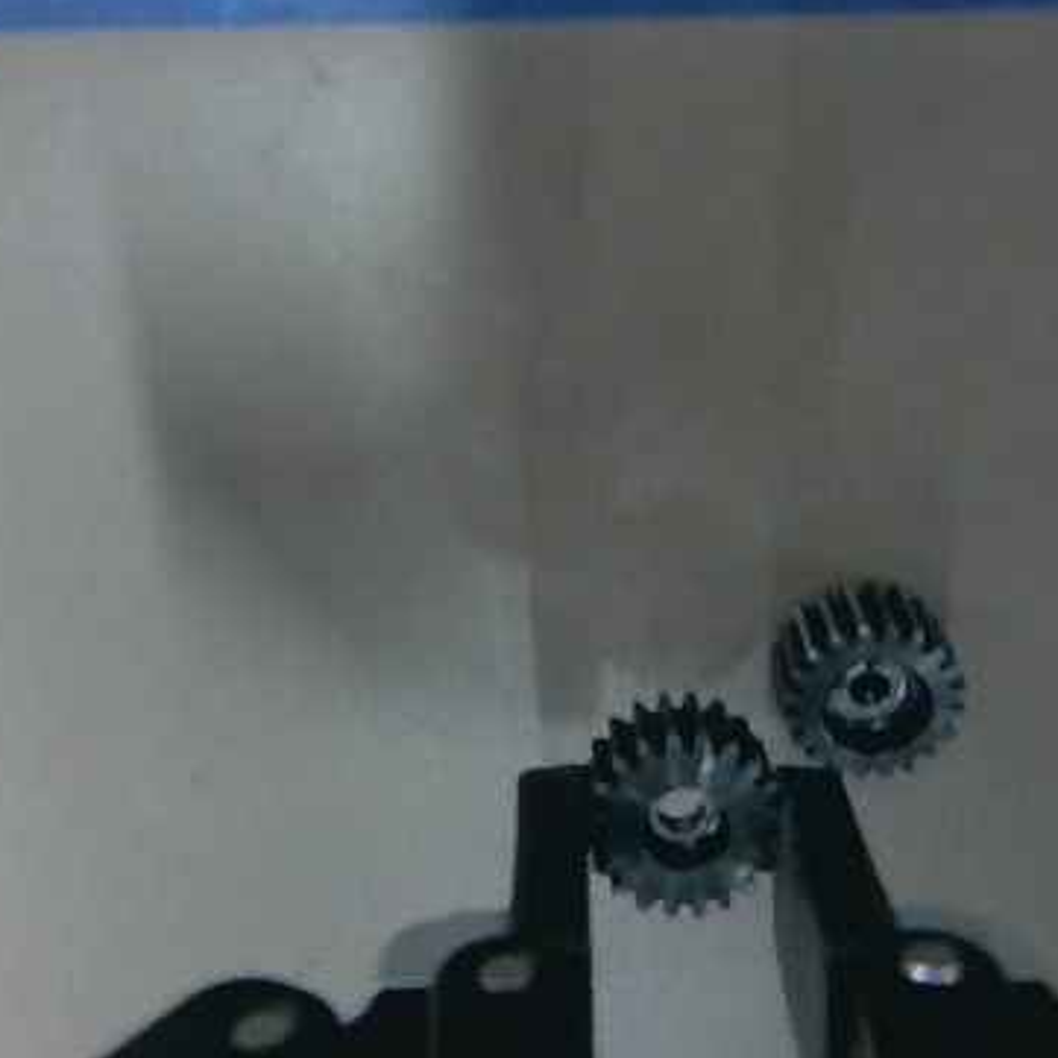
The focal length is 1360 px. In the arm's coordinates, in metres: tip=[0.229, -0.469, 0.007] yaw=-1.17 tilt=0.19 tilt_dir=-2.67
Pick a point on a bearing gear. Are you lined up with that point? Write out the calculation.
Bearing gear: at (687, 786)
Spot straight below the gripper: (679, 853)
Gap right in the image ≈ 0.001 m
Gap up in the image ≈ 0.012 m
Image right, in the arm's axes = (cos(yaw), sin(yaw)) = (cos(-1.17), sin(-1.17)) = (0.390, -0.921)
Image up, in the arm's axes = (-sin(yaw), cos(yaw)) = (0.921, 0.390)
Move = gap right × image right + gap up × image up = 0.001 × (0.390, -0.921) + 0.012 × (0.921, 0.390) = (0.011, 0.004) m
New position = tip + move = (0.229, -0.469) + (0.011, 0.004) = (0.240, -0.465) m
Length of the move = √(0.011² + 0.004²) = 0.012 m
Lined up (within 0.02 m)? 0.012 < 0.02, so yes
